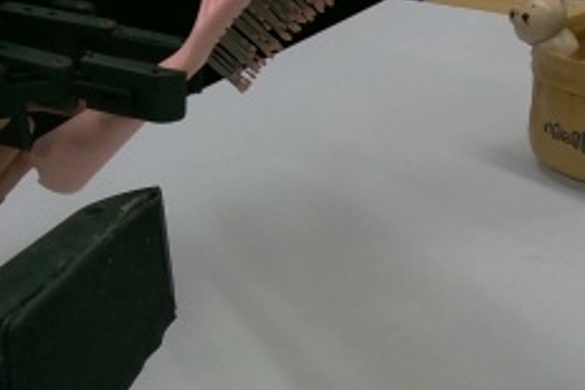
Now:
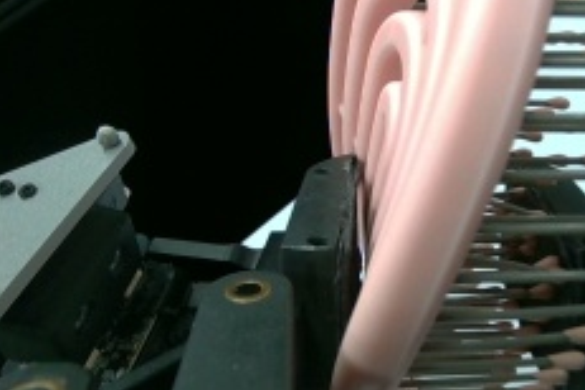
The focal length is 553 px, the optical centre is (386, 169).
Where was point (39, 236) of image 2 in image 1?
out of view
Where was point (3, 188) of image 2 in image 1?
moved
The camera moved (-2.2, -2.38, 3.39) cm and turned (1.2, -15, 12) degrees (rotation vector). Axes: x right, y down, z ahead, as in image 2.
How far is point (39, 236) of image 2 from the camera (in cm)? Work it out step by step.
Same point in image 1: out of view, so can't triangulate
Depth ≈ 12.8 cm
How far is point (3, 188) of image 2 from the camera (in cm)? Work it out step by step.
Same point in image 1: it moved, so can't triangulate
Depth ≈ 13.8 cm
